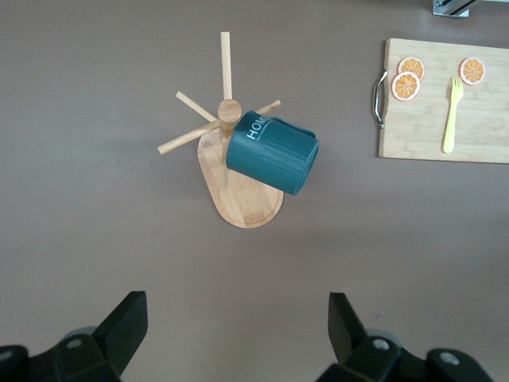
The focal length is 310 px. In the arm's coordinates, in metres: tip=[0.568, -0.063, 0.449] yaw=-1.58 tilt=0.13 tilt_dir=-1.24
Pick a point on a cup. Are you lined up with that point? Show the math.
Cup: pixel (271, 150)
Where the gripper would land: (223, 216)
Gap right in the image ≈ 0.054 m
Gap up in the image ≈ 0.105 m
Image right, in the arm's axes = (cos(yaw), sin(yaw)) = (cos(-1.58), sin(-1.58)) = (-0.009, -1.000)
Image up, in the arm's axes = (-sin(yaw), cos(yaw)) = (1.000, -0.009)
Move = gap right × image right + gap up × image up = 0.054 × (-0.009, -1.000) + 0.105 × (1.000, -0.009) = (0.105, -0.055) m
Target = tip + move = (0.568, -0.063) + (0.105, -0.055) = (0.673, -0.118) m
Distance to move = √(0.105² + (-0.055)²) = 0.119 m
Lined up (within 0.02 m)? 0.119 ≥ 0.02, so no
